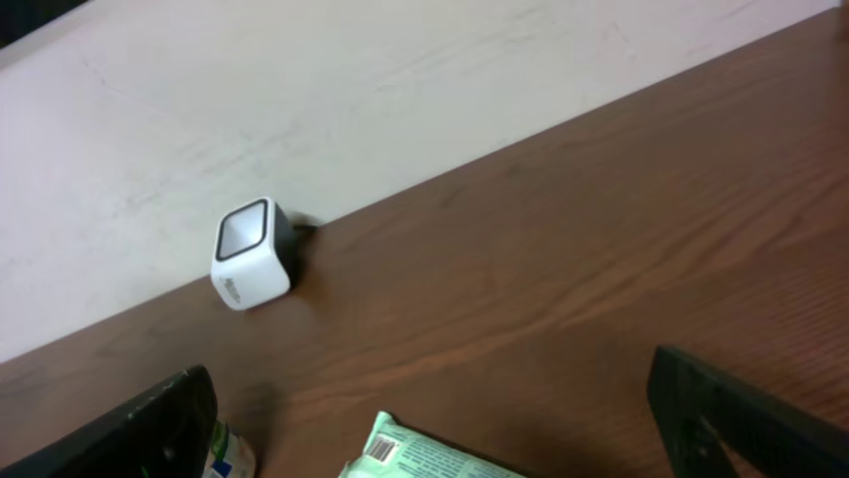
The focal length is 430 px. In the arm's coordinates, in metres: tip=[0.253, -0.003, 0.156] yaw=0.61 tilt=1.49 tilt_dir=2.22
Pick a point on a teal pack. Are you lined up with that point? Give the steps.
Teal pack: at (402, 456)
Going straight down, the gripper lands: below the picture
Gap right in the picture ≈ -0.072 m
Gap up in the picture ≈ 0.088 m
Picture right, in the arm's axes = (cos(yaw), sin(yaw)) = (cos(0.61), sin(0.61)) = (0.820, 0.573)
Picture up, in the arm's axes = (-sin(yaw), cos(yaw)) = (-0.573, 0.820)
Move = gap right · picture right + gap up · picture up = -0.072 · (0.820, 0.573) + 0.088 · (-0.573, 0.820) = (-0.109, 0.031) m
New position = tip + move = (0.253, -0.003) + (-0.109, 0.031) = (0.144, 0.028) m
Distance to move = √((-0.109)² + 0.031²) = 0.113 m
Lined up (within 0.02 m)? 0.113 ≥ 0.02, so no
